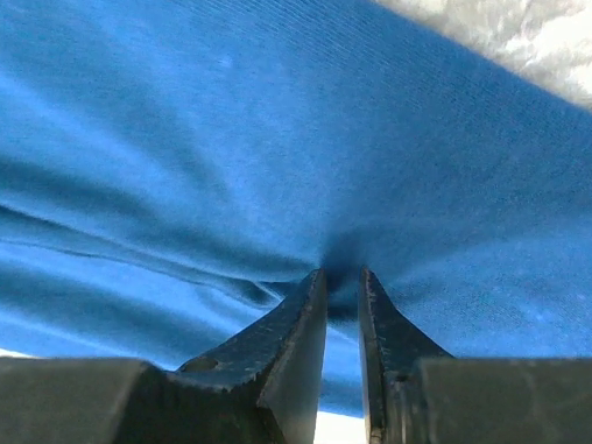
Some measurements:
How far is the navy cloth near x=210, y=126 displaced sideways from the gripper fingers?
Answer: 3.2 centimeters left
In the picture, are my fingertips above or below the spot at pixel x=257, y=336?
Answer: above
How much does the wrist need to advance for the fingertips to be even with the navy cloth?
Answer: 1.0 centimeters
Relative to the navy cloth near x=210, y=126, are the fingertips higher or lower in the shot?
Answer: lower
